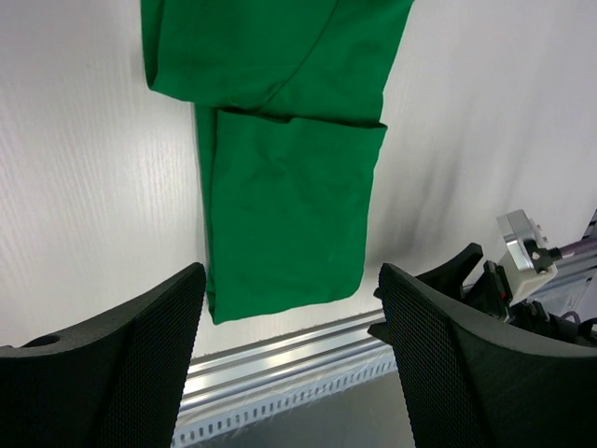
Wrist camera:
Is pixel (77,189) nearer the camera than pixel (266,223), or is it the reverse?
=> Pixel (77,189), I think.
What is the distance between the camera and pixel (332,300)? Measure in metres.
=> I'd estimate 0.383 metres.
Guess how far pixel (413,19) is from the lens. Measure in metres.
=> Somewhere near 0.305 metres.
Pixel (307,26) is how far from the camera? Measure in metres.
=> I'd say 0.256 metres.
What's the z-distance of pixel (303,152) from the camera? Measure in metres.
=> Approximately 0.294 metres.
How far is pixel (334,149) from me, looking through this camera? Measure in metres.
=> The depth is 0.301 metres.
